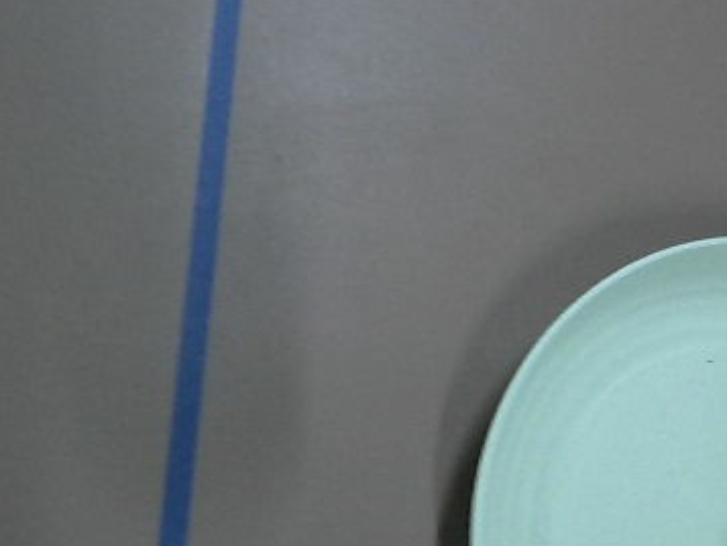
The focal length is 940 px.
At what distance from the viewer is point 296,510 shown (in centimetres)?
33.5

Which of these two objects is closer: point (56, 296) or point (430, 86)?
point (56, 296)

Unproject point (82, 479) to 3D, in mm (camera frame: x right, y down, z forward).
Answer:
(-98, 72, 320)

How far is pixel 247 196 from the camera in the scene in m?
0.356

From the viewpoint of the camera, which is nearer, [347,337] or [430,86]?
[347,337]

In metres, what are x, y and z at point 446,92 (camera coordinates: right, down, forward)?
(0.033, -0.072, 0.384)

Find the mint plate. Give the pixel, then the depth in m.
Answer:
(654,514), 0.358 m

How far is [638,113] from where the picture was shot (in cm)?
40.1

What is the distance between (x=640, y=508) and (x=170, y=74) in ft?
0.796

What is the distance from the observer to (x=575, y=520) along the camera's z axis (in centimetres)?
34.7

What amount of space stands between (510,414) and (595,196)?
107 millimetres

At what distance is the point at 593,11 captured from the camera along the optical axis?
40.7 cm

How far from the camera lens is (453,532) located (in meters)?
0.345

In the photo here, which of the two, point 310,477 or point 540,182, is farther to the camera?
point 540,182

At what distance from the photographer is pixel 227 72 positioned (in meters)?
0.365

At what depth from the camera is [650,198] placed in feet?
1.291

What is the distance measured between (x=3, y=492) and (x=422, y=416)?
0.153 m

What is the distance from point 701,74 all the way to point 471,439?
188 mm
